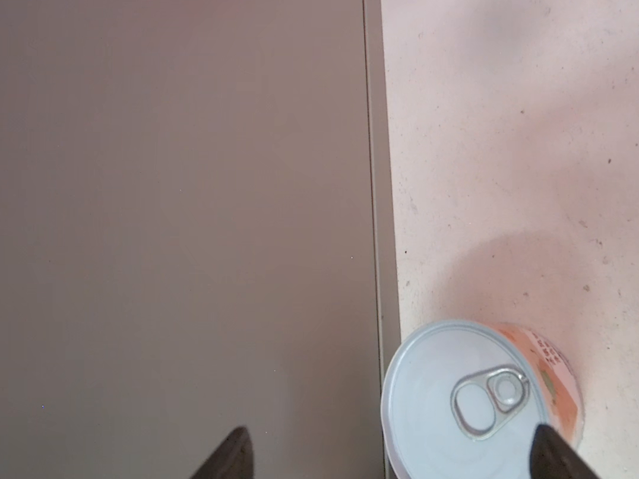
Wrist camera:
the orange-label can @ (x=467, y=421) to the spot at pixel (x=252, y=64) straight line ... 190 mm.
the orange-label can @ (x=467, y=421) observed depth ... 158 mm.
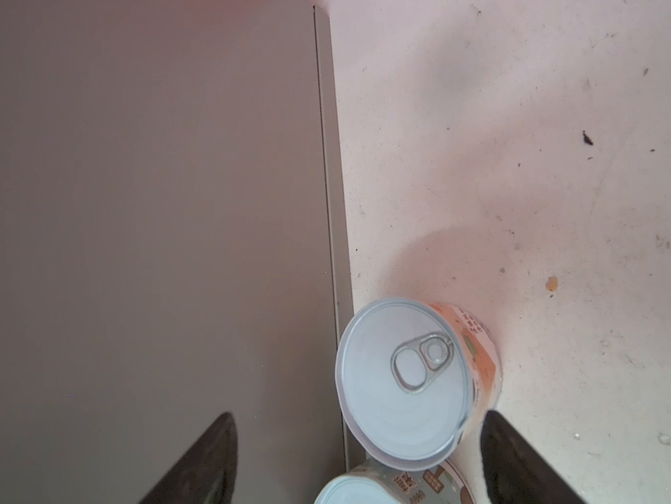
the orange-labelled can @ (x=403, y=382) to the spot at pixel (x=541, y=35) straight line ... 218 mm.
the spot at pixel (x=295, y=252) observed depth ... 232 mm.
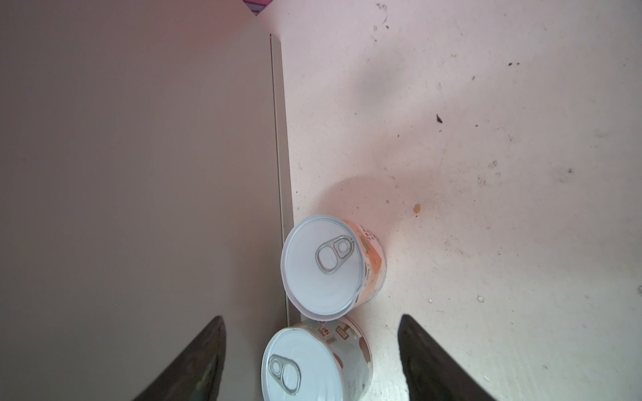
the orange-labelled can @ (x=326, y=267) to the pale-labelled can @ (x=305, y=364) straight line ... 70 mm.
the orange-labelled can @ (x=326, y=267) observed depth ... 175 mm.
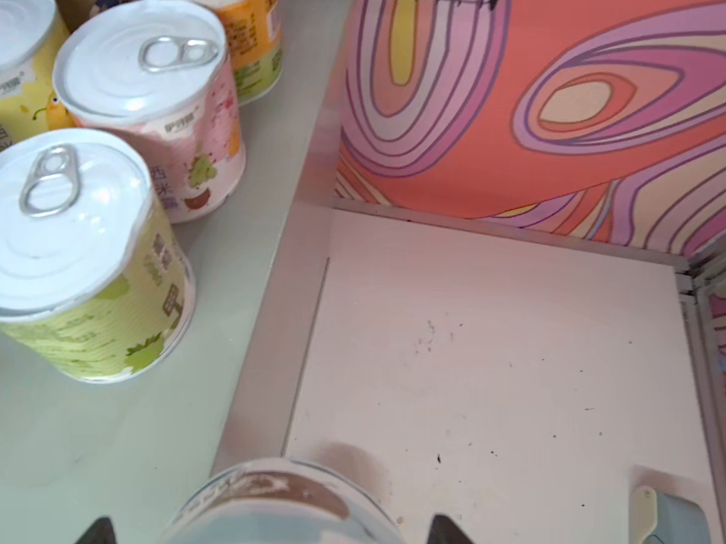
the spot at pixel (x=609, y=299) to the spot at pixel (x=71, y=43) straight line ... 660 mm.
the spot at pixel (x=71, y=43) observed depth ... 169 mm.
